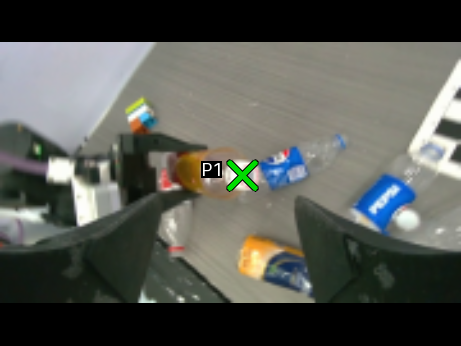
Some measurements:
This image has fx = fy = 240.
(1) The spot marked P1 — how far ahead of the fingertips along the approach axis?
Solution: Around 2.5 inches.
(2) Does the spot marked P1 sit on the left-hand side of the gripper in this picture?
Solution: Nope.
